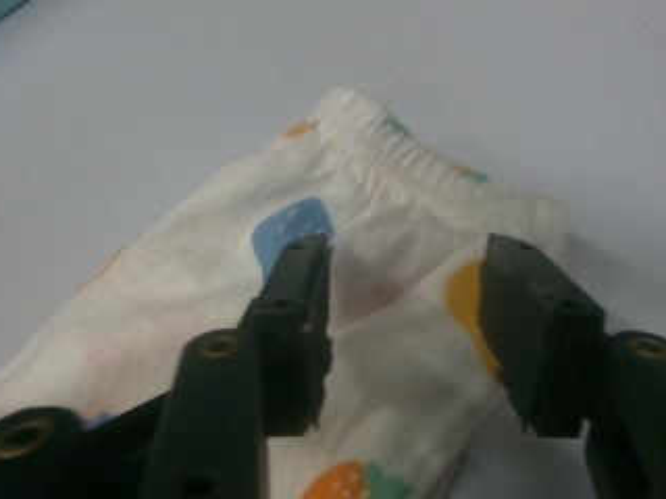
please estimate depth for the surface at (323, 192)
Roughly 5.3 inches
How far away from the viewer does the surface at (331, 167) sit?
Roughly 5.5 inches
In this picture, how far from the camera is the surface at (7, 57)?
Roughly 10.9 inches
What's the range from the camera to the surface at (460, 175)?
Roughly 4.9 inches
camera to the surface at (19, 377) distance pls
Roughly 5.4 inches
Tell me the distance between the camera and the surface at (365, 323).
Roughly 4.3 inches
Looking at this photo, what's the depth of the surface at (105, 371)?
Roughly 5.0 inches
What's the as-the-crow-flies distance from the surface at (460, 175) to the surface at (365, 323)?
Roughly 2.0 inches
